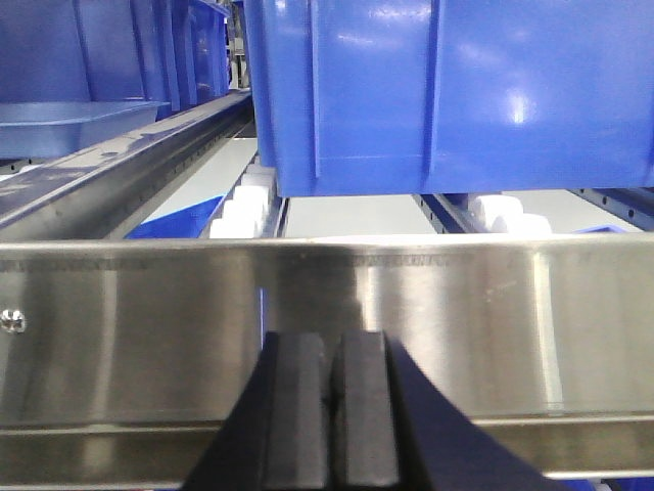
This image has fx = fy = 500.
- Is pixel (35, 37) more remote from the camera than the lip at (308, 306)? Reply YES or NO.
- YES
